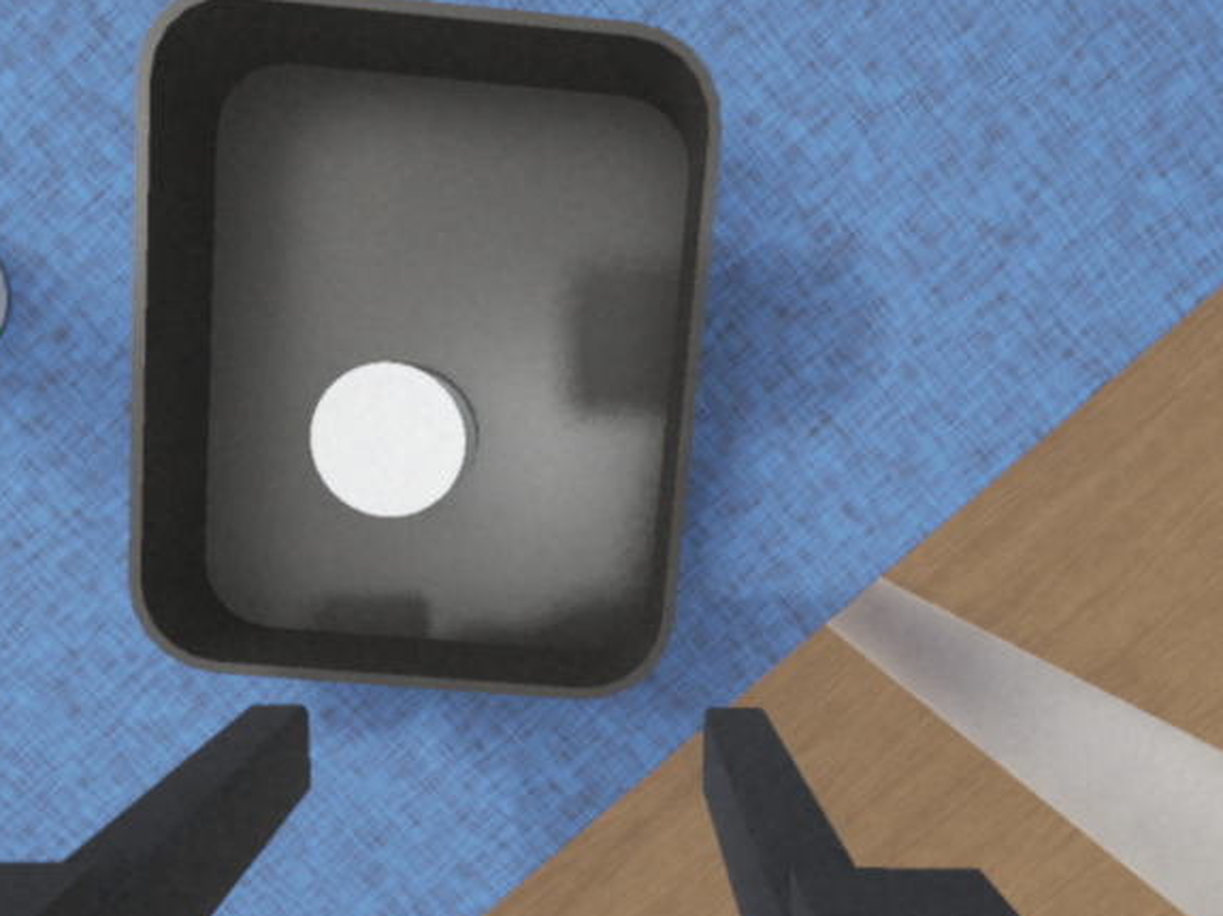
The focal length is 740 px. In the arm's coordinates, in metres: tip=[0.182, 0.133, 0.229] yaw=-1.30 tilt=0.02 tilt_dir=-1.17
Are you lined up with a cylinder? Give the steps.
Cylinder: pixel (393, 439)
Going straight down, the gripper lands at: (538, 597)
Error right in the picture ≈ -0.050 m
Error up in the picture ≈ 0.065 m
Picture right, in the arm's axes = (cos(yaw), sin(yaw)) = (cos(-1.30), sin(-1.30)) = (0.267, -0.964)
Picture up, in the arm's axes = (-sin(yaw), cos(yaw)) = (0.964, 0.267)
Move = error right * picture right + error up * picture up = -0.050 * (0.267, -0.964) + 0.065 * (0.964, 0.267) = (0.049, 0.066) m
Goal = tip + move = (0.182, 0.133) + (0.049, 0.066) = (0.231, 0.199) m
Length of the move = sqrt(0.049^2 + 0.066^2) = 0.082 m
Lined up (within 0.02 m)? 0.082 >= 0.02, so no
